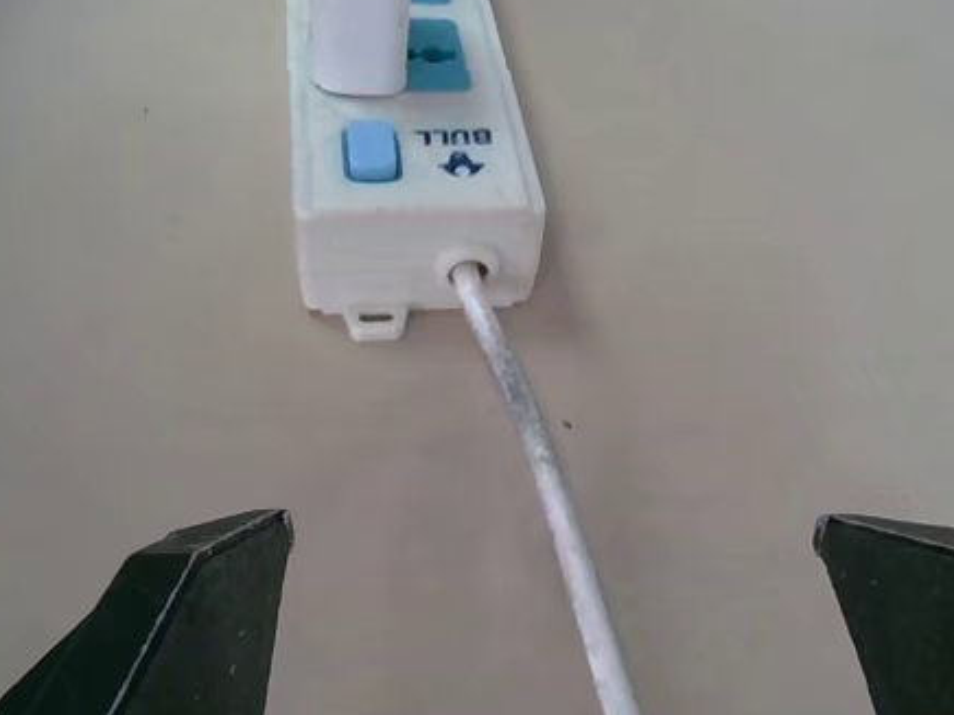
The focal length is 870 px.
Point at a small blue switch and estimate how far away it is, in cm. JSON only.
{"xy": [368, 151], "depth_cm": 18.6}
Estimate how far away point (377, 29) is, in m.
0.190
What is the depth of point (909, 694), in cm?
8.3
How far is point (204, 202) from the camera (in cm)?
22.5
